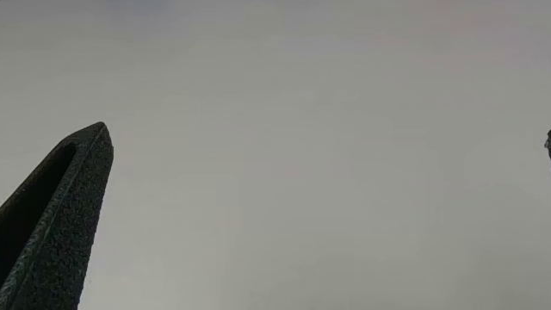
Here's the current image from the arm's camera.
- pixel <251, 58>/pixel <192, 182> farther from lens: Pixel <251, 58>.
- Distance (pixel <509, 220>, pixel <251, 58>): 22 cm.
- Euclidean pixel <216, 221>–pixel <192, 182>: 3 cm.
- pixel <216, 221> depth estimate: 29 cm.
